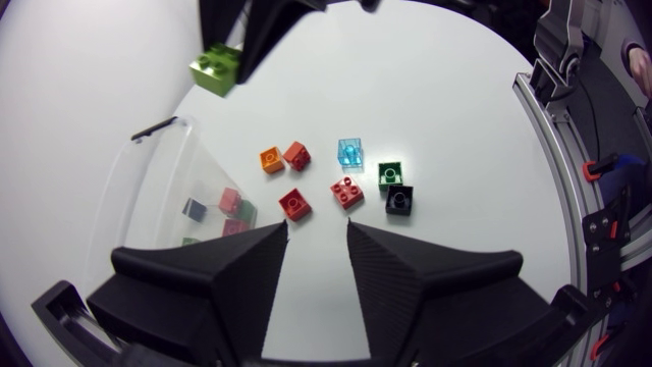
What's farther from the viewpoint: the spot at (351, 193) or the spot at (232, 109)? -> The spot at (232, 109), it's more distant.
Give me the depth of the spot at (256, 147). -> Looks like 0.410 m.
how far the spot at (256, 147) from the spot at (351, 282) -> Around 0.281 m.
